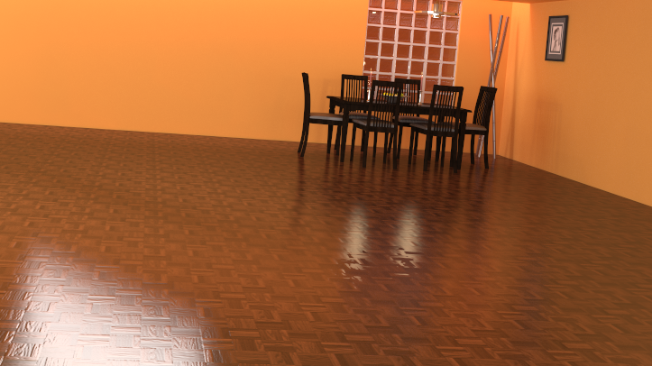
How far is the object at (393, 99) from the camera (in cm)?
785.2
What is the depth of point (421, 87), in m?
7.860
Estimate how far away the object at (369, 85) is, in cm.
773.4
